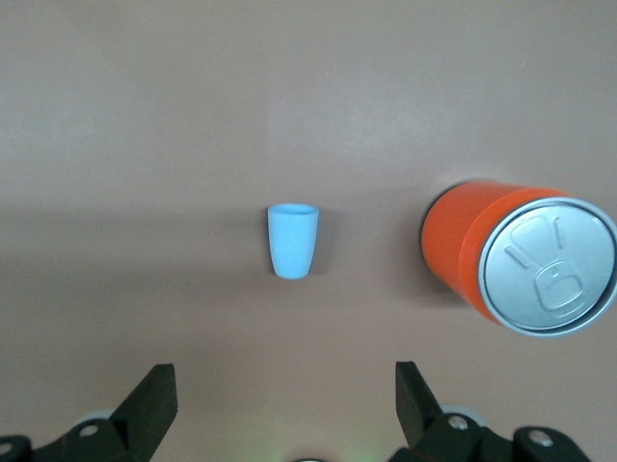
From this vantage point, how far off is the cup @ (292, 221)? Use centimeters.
54.9 cm
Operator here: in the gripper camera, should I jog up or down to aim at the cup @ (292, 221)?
up
